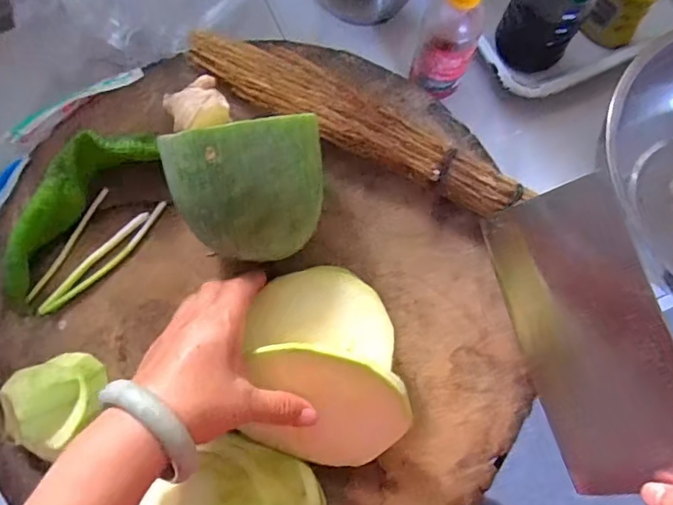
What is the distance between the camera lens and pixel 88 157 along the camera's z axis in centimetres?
44.7

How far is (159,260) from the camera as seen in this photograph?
0.471 metres

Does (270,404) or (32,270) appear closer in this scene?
(270,404)

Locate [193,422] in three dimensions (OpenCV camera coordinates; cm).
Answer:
(-8.1, 9.6, 31.0)

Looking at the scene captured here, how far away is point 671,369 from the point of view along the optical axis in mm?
328

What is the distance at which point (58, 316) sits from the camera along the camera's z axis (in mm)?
450

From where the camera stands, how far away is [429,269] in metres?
0.466

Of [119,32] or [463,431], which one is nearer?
[463,431]

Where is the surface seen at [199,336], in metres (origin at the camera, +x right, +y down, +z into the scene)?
(-0.086, 0.053, 0.345)

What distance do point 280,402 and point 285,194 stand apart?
141 mm

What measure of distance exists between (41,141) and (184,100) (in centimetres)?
13.5

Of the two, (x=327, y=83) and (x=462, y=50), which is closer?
(x=327, y=83)

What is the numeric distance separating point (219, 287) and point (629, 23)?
0.501m

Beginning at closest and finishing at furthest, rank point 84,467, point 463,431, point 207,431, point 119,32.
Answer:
point 84,467, point 207,431, point 463,431, point 119,32

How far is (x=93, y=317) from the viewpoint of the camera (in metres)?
0.453

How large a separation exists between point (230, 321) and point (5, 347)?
0.215m

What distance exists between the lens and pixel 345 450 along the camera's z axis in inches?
15.69

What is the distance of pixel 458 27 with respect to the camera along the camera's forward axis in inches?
19.83

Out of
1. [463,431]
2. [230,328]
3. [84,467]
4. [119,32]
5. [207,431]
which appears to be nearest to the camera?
[84,467]

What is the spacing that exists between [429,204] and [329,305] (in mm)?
129

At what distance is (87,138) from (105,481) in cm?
27.7

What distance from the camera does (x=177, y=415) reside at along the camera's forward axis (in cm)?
30.5

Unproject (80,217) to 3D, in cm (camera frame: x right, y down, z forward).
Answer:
(-21.5, -2.9, 46.0)
